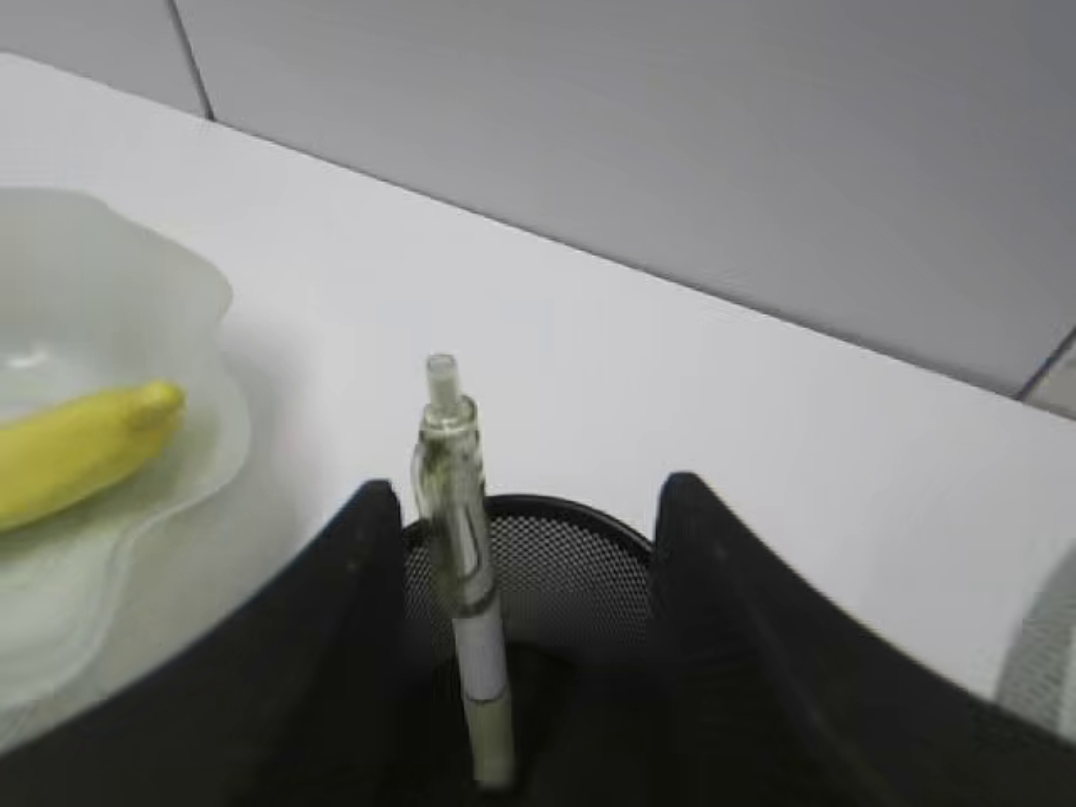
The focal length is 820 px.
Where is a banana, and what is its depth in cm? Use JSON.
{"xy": [64, 453], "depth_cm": 24.5}
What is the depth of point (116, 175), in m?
0.35
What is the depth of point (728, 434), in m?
0.28
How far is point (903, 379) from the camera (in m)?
0.29
